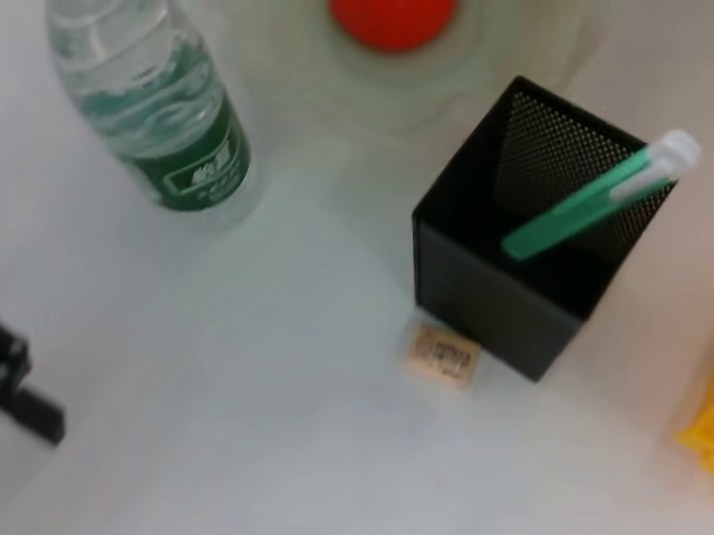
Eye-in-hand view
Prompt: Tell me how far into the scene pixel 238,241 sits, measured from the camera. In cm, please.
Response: The camera is 36.9 cm from pixel 238,241.

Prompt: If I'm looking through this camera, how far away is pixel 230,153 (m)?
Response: Depth: 0.323 m.

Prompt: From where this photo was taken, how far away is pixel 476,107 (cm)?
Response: I'd estimate 38.6 cm.

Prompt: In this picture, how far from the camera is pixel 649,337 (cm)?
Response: It's roughly 33.2 cm from the lens.

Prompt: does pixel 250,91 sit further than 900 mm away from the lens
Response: no

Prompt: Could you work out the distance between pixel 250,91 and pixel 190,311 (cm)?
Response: My estimate is 13.9 cm.

